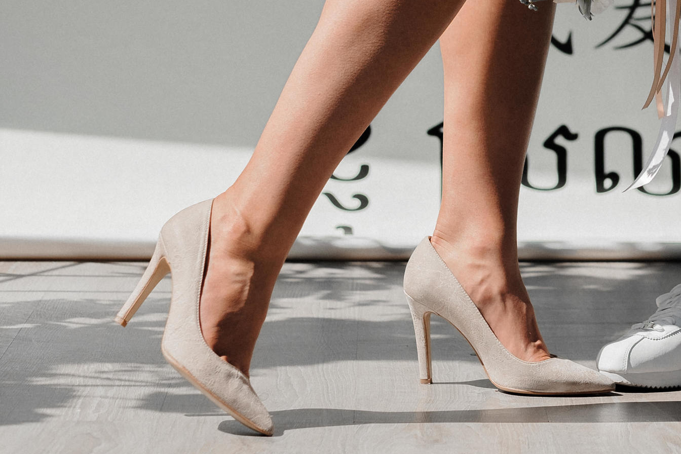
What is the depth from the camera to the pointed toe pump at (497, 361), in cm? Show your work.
Opposite edges: (420, 242), (610, 391)
Actual size across the line of sight ≈ 28.0 cm
Size in the image = √((610 − 420)² + (391 − 242)²) = 241 px
Focal length ≈ 3030 px
Distance from the camera = focal length × actual size / size in the image = 3030 × 28.0 / 241 = 352.0 cm
